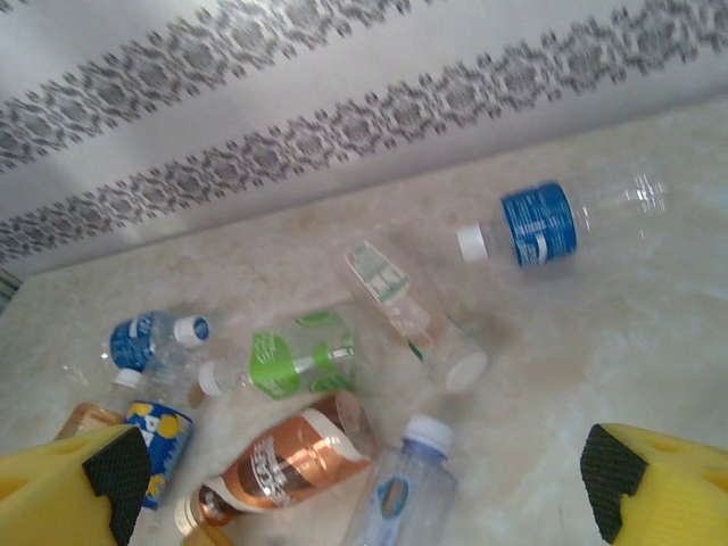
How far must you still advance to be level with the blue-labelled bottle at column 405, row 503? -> Only counting the approach direction, the blue-labelled bottle at column 405, row 503 is forward of the fingertip plane by 0.120 metres.
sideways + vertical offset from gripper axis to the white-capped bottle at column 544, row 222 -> The sideways and vertical offset from the gripper's axis to the white-capped bottle at column 544, row 222 is 0.138 metres right and 0.038 metres down.
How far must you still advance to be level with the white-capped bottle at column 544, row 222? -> Only counting the approach direction, the white-capped bottle at column 544, row 222 is forward of the fingertip plane by 0.257 metres.
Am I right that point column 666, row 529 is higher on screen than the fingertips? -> No.
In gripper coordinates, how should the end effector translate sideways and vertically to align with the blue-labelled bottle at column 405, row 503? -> Aligning the claw with the blue-labelled bottle at column 405, row 503 in the gripper's own frame takes 0.026 metres right and 0.175 metres down.
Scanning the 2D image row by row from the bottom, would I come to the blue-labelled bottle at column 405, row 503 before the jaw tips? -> Yes.
